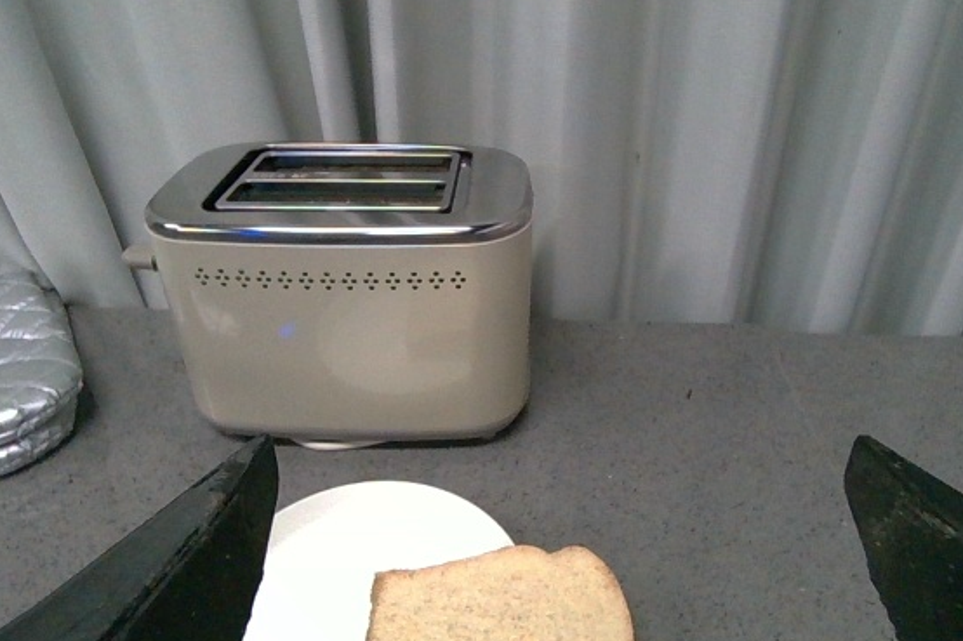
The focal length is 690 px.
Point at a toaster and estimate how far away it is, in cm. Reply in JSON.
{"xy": [345, 282], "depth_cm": 43.5}
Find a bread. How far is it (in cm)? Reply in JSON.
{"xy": [518, 624], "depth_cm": 35.6}
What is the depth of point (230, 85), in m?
0.565
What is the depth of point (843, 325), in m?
0.659
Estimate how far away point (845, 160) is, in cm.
59.0
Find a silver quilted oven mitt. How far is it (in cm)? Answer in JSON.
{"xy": [6, 355], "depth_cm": 55.6}
